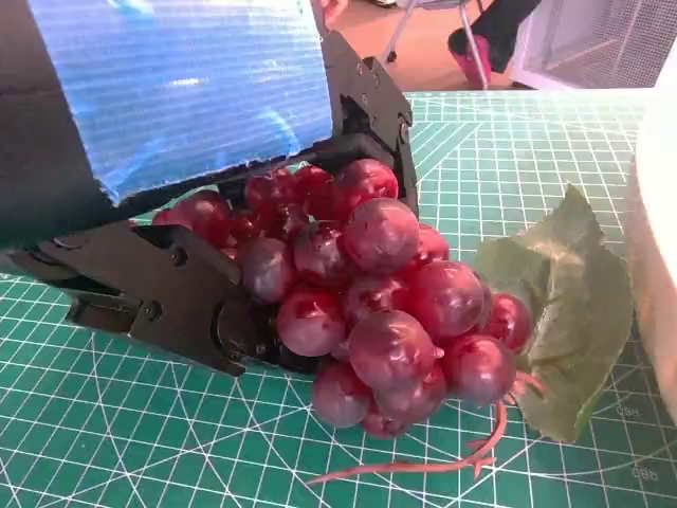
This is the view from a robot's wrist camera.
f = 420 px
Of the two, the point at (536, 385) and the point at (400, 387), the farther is the point at (536, 385).
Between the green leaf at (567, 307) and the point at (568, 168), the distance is 0.091 m.
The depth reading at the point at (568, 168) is 0.202 m.
